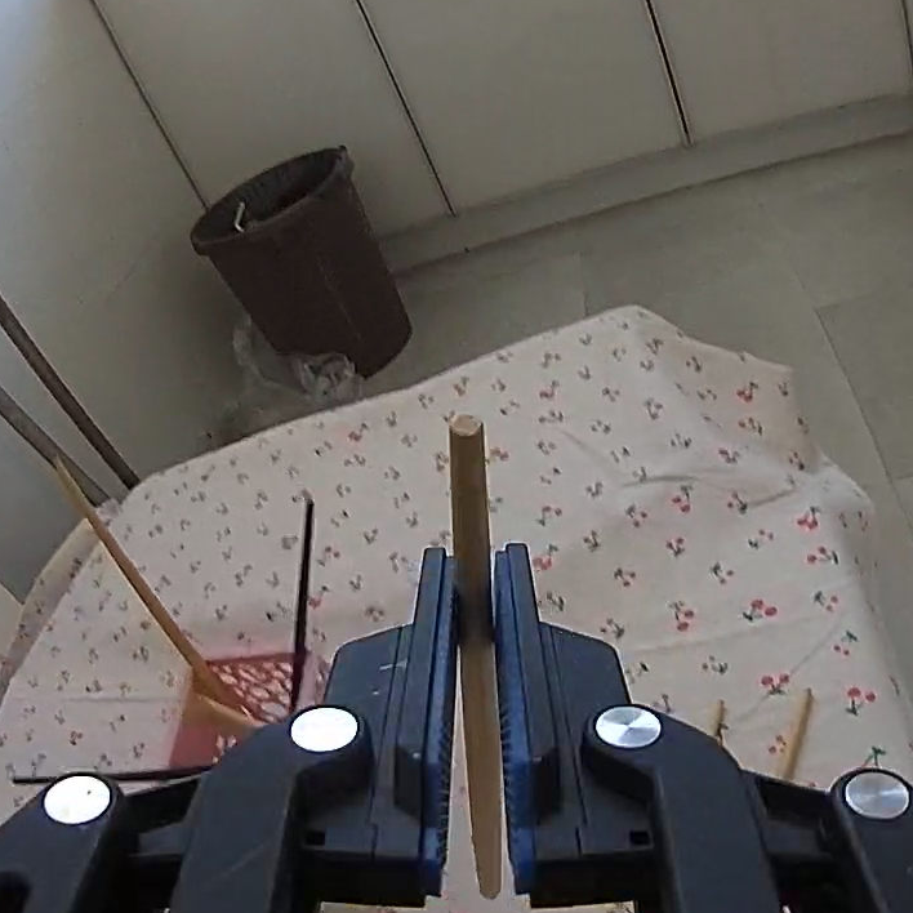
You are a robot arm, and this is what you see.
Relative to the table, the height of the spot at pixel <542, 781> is twenty-eight centimetres.
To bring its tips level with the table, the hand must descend twenty-five centimetres.
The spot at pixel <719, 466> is zero centimetres above the table.
